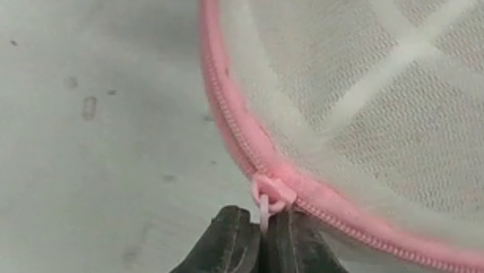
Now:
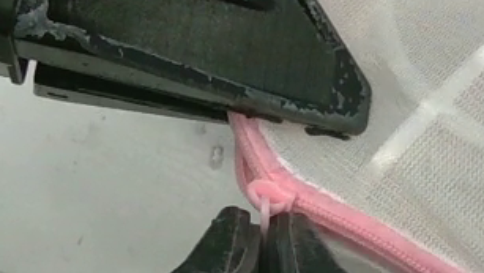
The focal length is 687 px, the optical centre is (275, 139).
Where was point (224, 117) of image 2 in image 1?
moved
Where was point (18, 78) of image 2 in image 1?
moved
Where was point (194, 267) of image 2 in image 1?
on the gripper
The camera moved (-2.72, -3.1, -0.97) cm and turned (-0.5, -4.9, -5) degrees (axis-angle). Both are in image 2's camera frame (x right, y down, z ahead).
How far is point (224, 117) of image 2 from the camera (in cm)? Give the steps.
In image 1: it moved, so can't triangulate
Depth by eye ≈ 18.0 cm
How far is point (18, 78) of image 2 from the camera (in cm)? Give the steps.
In image 1: it moved, so can't triangulate
Depth by eye ≈ 16.1 cm
